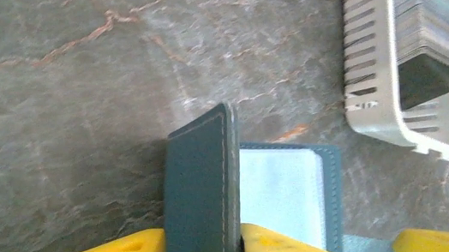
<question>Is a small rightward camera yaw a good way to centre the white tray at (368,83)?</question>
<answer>yes</answer>
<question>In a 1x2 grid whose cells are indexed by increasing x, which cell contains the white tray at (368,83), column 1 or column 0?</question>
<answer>column 1</answer>
